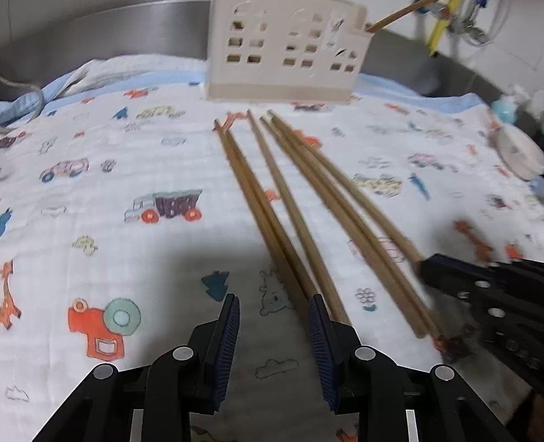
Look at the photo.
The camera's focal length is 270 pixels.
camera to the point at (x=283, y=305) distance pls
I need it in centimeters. The camera is 14.1 cm from the point at (x=283, y=305).
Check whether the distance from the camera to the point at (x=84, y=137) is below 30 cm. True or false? true
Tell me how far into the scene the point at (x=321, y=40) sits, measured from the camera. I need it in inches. Looks like 9.8 in.
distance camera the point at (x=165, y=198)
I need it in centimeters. I'd say 17.5 cm.
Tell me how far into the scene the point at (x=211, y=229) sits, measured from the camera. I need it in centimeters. About 16.6 cm from the camera.
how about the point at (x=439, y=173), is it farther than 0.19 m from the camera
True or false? true
